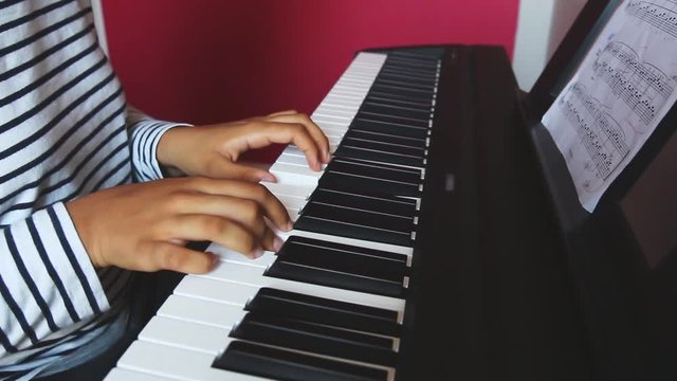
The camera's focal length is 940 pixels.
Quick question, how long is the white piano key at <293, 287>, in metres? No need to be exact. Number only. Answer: 0.14
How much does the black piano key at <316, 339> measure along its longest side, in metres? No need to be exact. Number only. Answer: 0.09
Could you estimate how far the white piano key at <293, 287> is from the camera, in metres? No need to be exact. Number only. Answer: 0.58
